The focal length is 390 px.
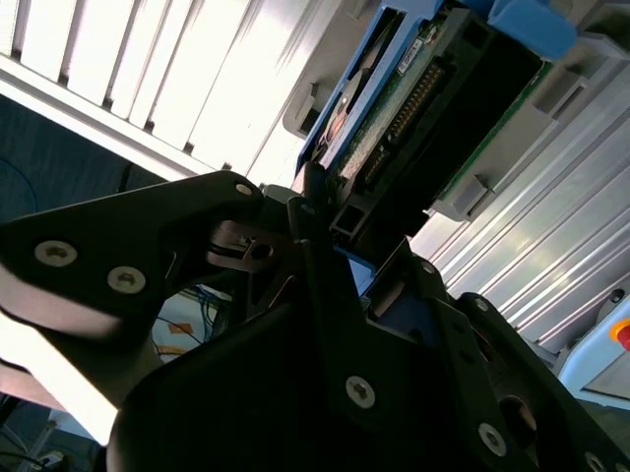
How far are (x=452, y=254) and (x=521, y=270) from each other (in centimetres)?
8.3

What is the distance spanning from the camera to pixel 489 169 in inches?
14.32

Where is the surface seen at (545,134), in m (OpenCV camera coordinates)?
(0.210, -0.090, 0.350)

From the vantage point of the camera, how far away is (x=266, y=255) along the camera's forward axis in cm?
11.2

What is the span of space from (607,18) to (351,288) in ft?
1.095

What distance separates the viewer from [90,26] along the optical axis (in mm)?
317

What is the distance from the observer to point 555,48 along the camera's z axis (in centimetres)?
9.2

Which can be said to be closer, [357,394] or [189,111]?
[357,394]

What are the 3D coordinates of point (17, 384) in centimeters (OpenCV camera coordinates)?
(-6.1, 3.1, 8.0)

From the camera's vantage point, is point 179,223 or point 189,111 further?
point 189,111

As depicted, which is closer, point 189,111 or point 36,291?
point 36,291

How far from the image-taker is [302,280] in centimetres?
8.9

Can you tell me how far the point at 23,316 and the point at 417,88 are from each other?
10.2 centimetres

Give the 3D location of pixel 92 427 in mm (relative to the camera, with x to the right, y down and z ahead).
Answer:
(-39, 34, 67)

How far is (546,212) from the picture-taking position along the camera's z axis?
1.289 feet

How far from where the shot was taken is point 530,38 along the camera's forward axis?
0.300ft

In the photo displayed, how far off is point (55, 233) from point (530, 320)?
0.516 m

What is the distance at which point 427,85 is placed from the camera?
0.339 feet

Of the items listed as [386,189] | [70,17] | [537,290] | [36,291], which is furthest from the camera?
[537,290]

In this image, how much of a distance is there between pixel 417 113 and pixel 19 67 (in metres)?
0.382

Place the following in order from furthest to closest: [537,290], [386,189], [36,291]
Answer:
1. [537,290]
2. [386,189]
3. [36,291]

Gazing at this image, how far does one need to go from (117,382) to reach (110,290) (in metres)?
0.016

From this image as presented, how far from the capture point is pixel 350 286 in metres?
0.091
